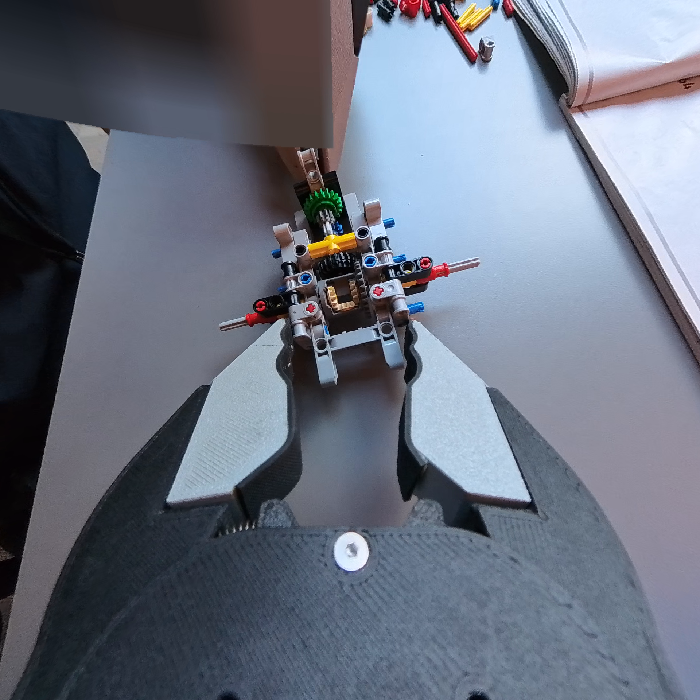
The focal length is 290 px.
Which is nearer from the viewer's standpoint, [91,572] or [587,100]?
[91,572]

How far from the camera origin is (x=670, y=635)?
117 mm

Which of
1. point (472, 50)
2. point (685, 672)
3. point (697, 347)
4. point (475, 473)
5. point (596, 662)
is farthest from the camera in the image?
point (472, 50)

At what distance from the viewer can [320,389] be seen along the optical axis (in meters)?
0.16

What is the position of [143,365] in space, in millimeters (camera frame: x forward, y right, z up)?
(175, -123, -9)

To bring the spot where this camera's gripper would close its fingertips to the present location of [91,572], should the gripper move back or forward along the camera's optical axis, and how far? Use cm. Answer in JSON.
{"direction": "back", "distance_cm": 10.2}

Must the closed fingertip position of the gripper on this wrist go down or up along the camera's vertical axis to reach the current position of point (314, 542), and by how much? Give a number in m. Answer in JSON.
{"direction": "down", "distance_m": 0.047}

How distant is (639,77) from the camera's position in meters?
0.17

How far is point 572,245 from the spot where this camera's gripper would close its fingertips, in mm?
135

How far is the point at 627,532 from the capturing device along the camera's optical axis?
12.7 cm

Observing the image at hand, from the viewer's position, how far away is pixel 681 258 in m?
0.15

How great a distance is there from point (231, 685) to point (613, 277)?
0.21 m

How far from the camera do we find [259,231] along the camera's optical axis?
19.3 centimetres

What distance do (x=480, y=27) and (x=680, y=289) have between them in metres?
0.23

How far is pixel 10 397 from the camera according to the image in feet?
0.65

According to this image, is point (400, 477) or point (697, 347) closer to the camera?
point (400, 477)

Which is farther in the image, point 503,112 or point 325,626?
point 503,112

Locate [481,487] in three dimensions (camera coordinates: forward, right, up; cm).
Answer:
(6.4, 2.9, -3.0)

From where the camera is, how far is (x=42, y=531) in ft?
0.51

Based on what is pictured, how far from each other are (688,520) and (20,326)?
15.15 inches

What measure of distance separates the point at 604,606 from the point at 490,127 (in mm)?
246

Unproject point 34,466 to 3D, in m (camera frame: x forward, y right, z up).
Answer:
(0.233, -0.250, -0.092)

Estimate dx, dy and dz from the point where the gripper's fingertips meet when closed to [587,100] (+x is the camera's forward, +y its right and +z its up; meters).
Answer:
(0.030, 0.148, 0.141)

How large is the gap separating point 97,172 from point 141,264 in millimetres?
162

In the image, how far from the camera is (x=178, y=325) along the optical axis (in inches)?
7.09

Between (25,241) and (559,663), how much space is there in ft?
1.03

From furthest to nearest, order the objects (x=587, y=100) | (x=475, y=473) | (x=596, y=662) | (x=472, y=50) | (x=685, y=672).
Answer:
(x=472, y=50), (x=587, y=100), (x=685, y=672), (x=475, y=473), (x=596, y=662)
